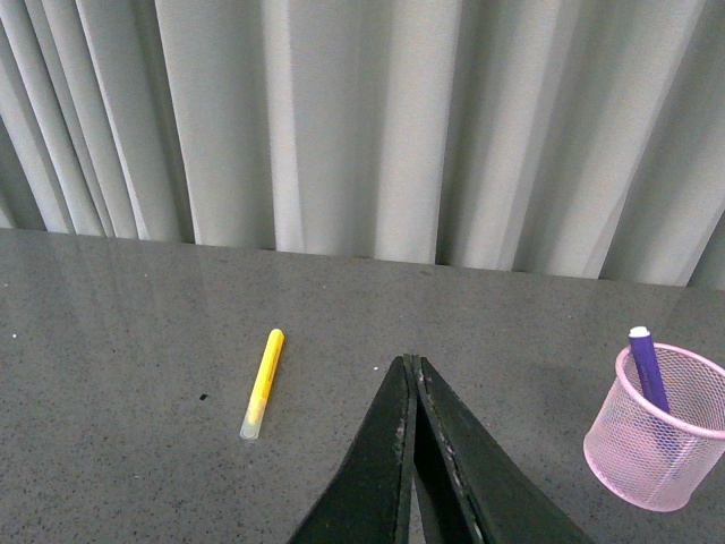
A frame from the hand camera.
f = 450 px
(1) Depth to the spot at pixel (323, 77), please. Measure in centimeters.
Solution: 52.8 centimeters.
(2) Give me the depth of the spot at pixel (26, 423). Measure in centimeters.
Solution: 38.4 centimeters.
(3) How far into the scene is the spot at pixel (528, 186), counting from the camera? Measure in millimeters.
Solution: 589 millimeters.
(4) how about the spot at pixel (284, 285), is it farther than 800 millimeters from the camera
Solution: No.
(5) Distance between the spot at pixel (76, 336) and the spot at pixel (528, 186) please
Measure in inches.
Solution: 22.3 inches.
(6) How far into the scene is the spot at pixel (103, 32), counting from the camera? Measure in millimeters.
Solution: 500 millimeters.
